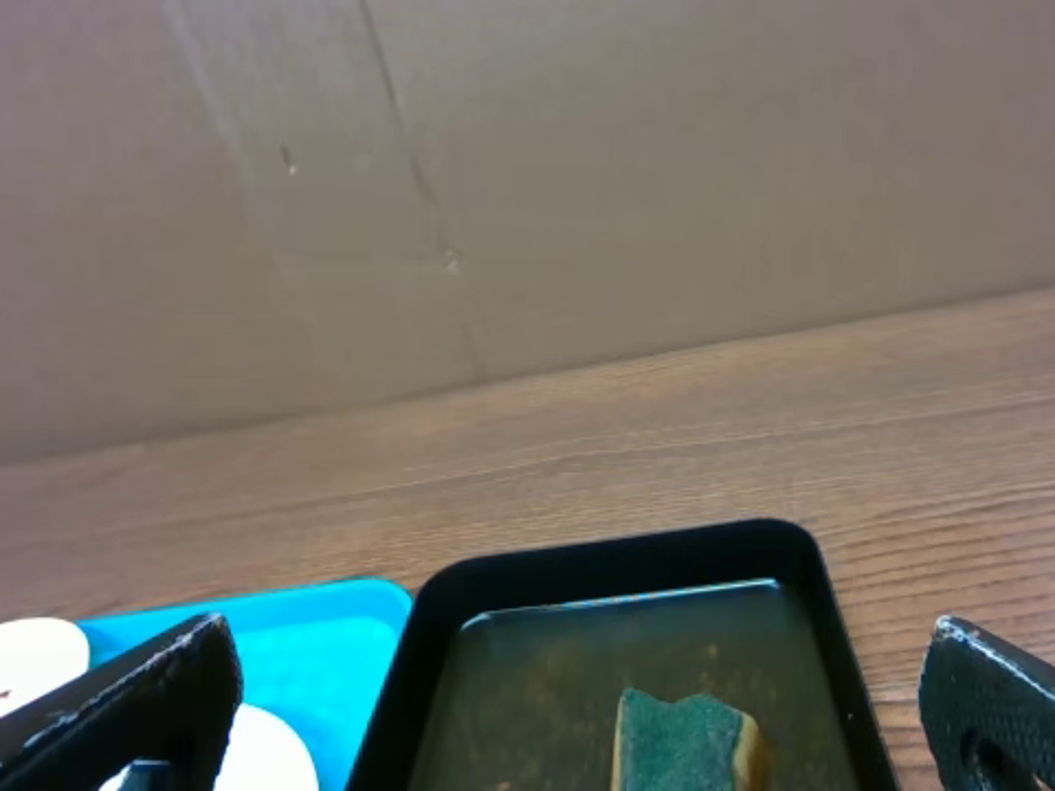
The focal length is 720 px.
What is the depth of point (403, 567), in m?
0.435
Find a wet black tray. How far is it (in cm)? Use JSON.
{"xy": [678, 614], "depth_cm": 34.3}
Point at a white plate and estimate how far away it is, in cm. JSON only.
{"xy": [7, 662], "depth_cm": 41.4}
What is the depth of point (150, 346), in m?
0.663
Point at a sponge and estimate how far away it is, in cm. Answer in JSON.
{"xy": [686, 748], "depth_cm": 24.7}
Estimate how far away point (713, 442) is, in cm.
48.2
